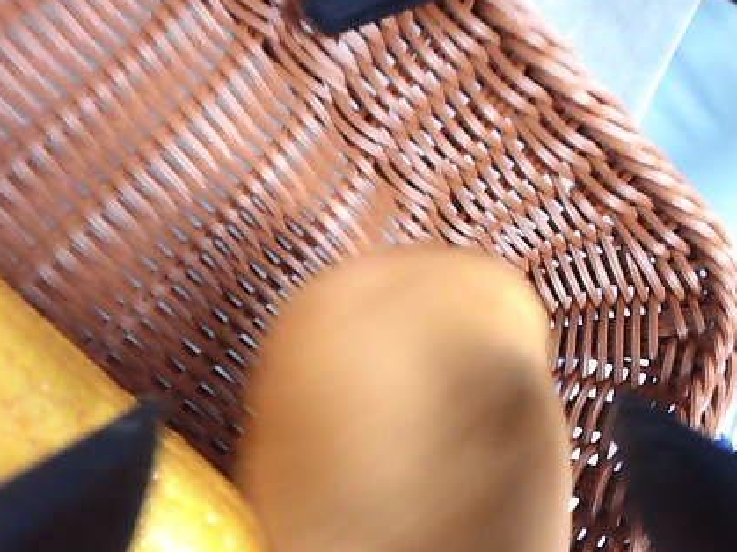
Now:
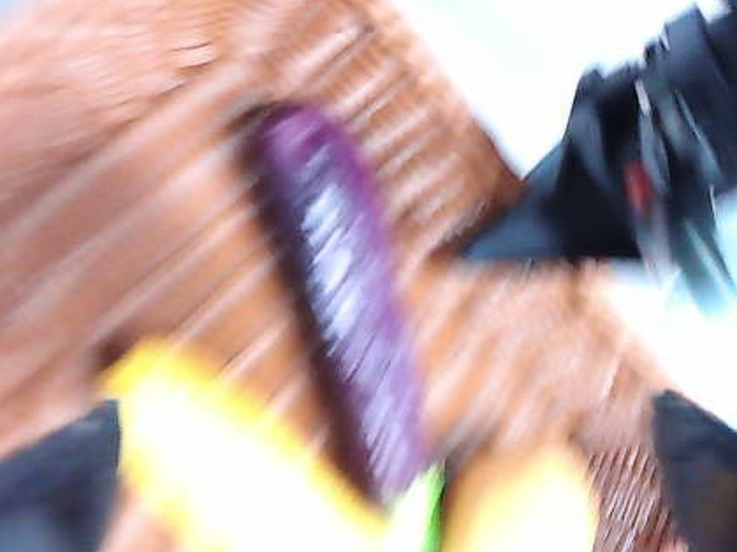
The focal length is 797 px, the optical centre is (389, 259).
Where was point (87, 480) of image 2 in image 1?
on the gripper
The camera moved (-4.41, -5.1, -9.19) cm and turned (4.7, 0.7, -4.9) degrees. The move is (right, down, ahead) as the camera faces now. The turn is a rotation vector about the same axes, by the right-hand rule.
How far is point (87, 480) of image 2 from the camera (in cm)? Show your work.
In image 1: it moves with the camera, so can't triangulate
Depth by eye: about 9.7 cm
